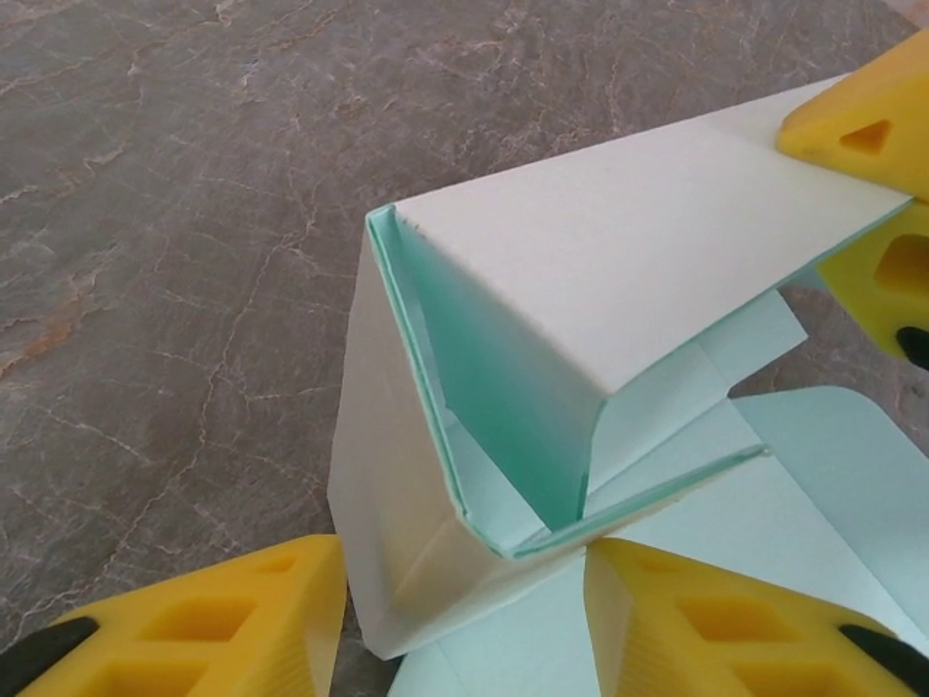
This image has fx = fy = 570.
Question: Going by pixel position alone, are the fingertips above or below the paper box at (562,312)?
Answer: Below.

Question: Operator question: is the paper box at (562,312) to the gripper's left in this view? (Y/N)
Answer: N.

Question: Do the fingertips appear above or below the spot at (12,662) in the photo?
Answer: Above.

